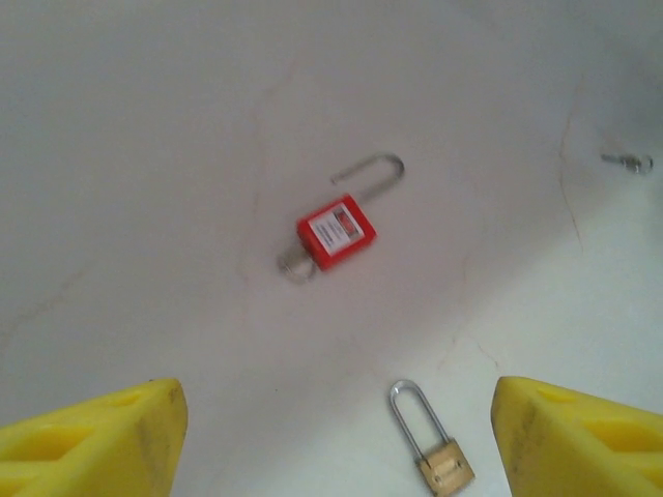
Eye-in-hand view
If this photo were cropped to just its left half, would most of the padlock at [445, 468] survive the crop?
[1] no
[2] yes

1

Of the left or right border of the picture, which does the padlock sit nearer to?
[1] right
[2] left

1

